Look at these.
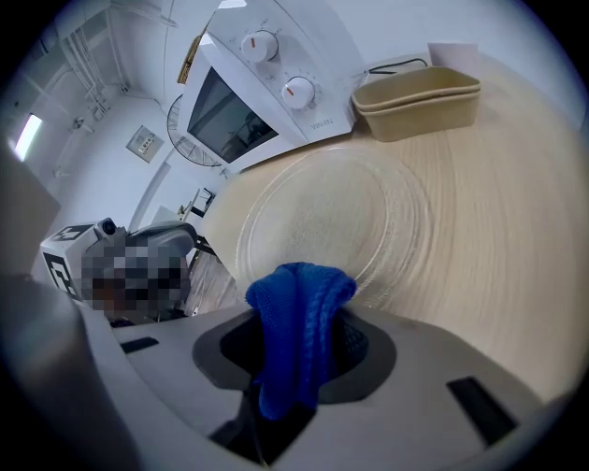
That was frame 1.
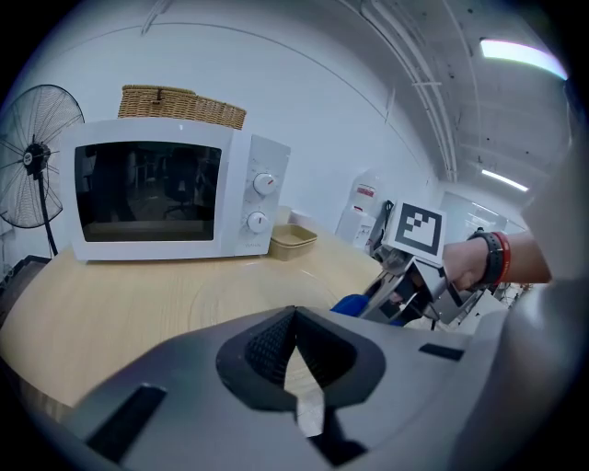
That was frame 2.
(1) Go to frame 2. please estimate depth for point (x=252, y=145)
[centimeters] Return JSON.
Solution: {"result_cm": 20.5}
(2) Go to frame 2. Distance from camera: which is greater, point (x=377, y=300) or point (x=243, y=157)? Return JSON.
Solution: {"result": "point (x=243, y=157)"}
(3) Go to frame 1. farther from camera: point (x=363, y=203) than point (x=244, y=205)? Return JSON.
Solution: {"result": false}
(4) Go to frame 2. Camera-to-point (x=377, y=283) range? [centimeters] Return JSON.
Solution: {"result_cm": 18.4}
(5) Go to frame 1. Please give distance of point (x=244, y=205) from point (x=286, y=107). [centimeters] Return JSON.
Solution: {"result_cm": 21.4}
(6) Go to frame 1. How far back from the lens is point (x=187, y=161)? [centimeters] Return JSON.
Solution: {"result_cm": 203.7}
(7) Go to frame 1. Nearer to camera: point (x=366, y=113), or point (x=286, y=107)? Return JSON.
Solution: {"result": "point (x=366, y=113)"}
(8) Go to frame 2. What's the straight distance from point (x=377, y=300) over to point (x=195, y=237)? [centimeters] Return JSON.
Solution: {"result_cm": 30.2}
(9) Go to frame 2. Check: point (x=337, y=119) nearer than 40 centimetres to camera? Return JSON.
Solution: {"result": false}
